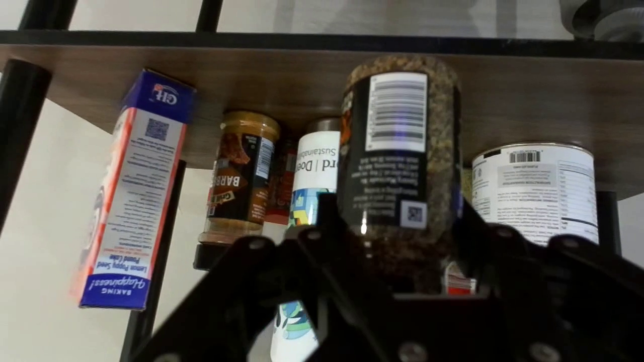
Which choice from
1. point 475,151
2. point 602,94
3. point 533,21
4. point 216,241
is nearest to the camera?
point 602,94

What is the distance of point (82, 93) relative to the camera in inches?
12.83

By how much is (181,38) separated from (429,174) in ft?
0.625

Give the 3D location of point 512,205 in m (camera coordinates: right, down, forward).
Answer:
(0.160, 0.020, 0.313)

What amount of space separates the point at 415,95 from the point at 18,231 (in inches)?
29.97

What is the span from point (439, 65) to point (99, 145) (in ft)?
2.215

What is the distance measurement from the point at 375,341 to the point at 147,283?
0.219 metres

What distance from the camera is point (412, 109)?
5.63 inches

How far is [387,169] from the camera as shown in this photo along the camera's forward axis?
0.137 meters

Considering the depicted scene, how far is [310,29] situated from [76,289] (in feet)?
2.028

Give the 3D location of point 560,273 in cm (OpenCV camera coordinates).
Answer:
(7.3, 2.8, 11.5)

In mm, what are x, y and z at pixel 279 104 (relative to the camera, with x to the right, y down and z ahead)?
(-36, -64, 305)

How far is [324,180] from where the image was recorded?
11.62 inches

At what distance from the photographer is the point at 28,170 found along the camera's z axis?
0.657 meters

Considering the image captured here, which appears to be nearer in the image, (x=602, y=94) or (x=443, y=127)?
(x=443, y=127)

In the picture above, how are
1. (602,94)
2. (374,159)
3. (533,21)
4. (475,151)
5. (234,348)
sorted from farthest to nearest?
(533,21)
(475,151)
(602,94)
(374,159)
(234,348)

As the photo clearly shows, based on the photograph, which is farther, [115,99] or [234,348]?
[115,99]

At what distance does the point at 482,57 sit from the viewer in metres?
0.214

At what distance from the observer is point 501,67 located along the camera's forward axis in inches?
8.72

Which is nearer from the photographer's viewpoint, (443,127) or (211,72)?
(443,127)

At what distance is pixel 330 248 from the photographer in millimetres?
117

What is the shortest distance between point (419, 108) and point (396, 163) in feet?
0.080

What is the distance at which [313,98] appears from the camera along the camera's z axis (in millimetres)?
288
